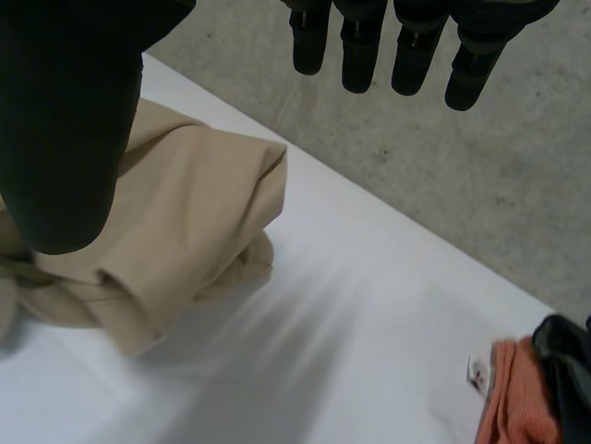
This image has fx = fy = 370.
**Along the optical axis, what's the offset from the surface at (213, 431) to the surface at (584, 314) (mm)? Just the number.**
356

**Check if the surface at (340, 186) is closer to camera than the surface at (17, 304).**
No.

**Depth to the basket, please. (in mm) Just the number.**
Not visible.

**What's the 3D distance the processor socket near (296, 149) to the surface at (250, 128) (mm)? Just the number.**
Not in frame.

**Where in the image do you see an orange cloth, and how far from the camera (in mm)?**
(517, 407), 310mm

